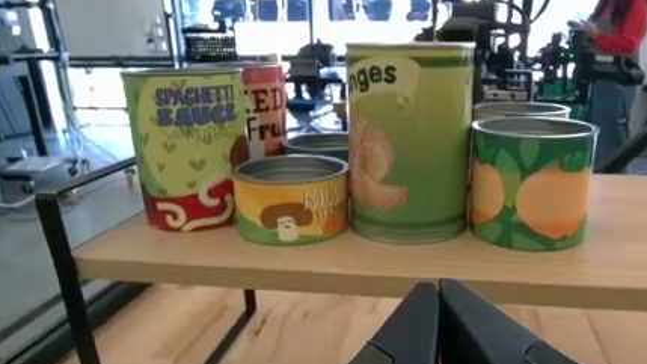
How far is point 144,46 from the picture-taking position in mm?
4833

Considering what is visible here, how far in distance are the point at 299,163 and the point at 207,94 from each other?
6.3cm

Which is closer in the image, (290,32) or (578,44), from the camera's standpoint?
(578,44)

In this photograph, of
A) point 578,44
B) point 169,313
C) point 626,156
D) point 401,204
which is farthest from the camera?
point 578,44

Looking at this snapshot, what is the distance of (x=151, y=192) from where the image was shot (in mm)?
286

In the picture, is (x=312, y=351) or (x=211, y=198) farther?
(x=312, y=351)

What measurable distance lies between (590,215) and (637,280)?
0.305 feet

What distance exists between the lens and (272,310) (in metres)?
0.474

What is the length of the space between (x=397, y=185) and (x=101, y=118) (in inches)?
207.26

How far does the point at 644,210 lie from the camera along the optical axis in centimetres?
30.0

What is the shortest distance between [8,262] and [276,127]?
2.806 metres

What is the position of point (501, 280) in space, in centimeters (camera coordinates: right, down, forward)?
(8.2, 4.5, 21.4)

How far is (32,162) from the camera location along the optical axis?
381.7 cm

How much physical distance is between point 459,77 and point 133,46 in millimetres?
5094

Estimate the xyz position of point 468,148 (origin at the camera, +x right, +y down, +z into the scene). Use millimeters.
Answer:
(77, -18, 256)

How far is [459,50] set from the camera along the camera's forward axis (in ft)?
0.767

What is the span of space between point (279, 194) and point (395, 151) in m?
0.063

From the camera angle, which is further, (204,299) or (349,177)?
(204,299)

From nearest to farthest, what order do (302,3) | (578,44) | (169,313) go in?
(169,313)
(578,44)
(302,3)

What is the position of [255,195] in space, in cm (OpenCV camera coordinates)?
(-3.4, 0.7, 26.0)

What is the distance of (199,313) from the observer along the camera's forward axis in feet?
1.571

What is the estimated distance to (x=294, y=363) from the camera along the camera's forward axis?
1.294 feet

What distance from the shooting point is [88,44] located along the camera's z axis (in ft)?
16.176
